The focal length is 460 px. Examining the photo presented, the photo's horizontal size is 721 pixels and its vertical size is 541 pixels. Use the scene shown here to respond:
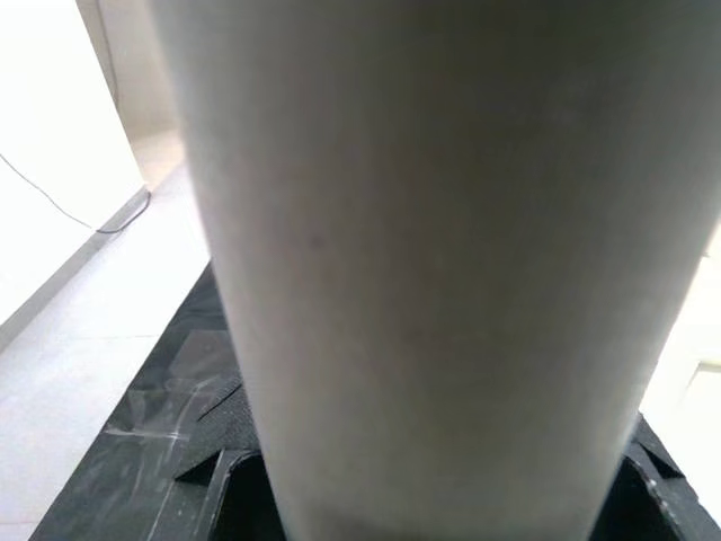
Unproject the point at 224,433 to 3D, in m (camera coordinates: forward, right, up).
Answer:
(0.067, -0.020, -0.025)

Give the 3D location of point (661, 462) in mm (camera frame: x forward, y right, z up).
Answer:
(64, 44, -29)

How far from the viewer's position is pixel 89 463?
208 mm

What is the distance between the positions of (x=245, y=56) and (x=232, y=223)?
15 mm

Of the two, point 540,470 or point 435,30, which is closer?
point 435,30

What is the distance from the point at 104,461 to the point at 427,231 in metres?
0.232

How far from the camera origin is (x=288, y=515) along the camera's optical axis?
63 millimetres

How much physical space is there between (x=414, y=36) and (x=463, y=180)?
11mm

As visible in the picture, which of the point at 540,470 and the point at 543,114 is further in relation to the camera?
the point at 540,470

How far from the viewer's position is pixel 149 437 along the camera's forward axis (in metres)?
0.218

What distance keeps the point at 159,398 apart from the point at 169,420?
0.019 m

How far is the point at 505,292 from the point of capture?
41mm

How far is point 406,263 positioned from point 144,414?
0.773 ft

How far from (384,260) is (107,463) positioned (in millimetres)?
225

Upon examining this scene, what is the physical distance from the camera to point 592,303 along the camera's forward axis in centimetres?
4.3

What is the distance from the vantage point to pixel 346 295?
0.140ft

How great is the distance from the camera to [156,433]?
0.721ft

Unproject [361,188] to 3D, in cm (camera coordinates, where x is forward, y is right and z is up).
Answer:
(3.7, 0.0, 0.6)

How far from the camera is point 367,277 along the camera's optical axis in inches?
1.63

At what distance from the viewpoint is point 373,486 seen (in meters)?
0.056
